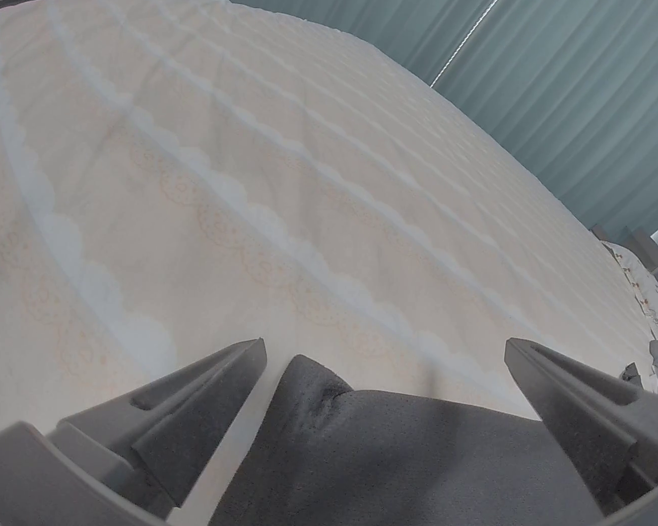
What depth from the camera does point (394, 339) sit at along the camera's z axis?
13.6cm

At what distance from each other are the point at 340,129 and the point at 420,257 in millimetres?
155

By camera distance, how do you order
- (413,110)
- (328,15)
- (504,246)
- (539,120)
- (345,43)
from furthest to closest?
(328,15), (539,120), (345,43), (413,110), (504,246)

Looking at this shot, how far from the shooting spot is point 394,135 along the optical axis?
0.301m

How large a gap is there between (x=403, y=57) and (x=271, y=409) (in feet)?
5.018

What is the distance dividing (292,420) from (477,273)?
0.616ft

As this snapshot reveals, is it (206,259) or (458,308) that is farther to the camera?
(458,308)

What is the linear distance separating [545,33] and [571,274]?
1.289 meters

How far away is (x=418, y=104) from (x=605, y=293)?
64.3cm

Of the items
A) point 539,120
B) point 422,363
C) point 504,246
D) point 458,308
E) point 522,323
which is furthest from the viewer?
point 539,120

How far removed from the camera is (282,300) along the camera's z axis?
12.3 centimetres

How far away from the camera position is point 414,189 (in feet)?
0.783

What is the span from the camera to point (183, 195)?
0.127 metres

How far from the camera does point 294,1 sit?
3.678 ft

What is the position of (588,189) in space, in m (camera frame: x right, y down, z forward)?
(1.457, -0.369, 0.986)

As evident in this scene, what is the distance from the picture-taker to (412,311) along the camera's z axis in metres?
0.152

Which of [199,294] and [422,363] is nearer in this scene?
[199,294]

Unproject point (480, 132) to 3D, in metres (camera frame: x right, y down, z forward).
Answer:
(0.538, -0.463, 0.758)

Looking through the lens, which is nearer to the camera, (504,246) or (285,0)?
(504,246)

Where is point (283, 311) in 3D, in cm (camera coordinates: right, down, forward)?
(-2.1, 2.2, 12.1)

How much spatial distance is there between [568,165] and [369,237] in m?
1.568

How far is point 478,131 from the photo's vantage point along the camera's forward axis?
2.405 feet

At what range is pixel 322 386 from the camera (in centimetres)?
9.9
